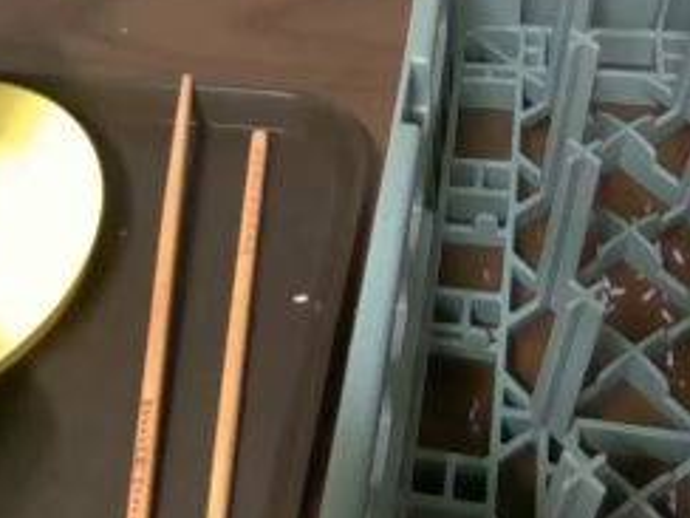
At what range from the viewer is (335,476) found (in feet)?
0.729

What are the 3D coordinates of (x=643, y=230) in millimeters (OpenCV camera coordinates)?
(112, -11, 366)

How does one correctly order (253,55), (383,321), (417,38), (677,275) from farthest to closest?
(253,55), (677,275), (417,38), (383,321)

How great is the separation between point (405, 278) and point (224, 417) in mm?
100

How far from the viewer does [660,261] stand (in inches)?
13.98

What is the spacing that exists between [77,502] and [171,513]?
0.114 ft

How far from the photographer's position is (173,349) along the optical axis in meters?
0.358

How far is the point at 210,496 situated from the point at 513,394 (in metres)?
0.111

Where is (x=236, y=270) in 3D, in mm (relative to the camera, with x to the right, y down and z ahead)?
(-45, 5, 376)

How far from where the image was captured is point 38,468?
329mm

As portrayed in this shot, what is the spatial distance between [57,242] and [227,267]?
7.6 cm

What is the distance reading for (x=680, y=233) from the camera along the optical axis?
375 millimetres

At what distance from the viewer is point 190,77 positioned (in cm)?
42.9

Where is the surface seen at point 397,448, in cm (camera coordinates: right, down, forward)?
(1.5, 5.6, 27.9)

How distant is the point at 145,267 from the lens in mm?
383

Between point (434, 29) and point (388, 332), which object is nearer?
point (388, 332)

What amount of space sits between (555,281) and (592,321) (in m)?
0.079

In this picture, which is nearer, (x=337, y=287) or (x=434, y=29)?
(x=434, y=29)

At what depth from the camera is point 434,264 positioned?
34.8 centimetres

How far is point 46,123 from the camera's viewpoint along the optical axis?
0.414 m

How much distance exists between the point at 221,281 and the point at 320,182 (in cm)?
6.6

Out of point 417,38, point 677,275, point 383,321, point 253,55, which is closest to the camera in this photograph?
point 383,321
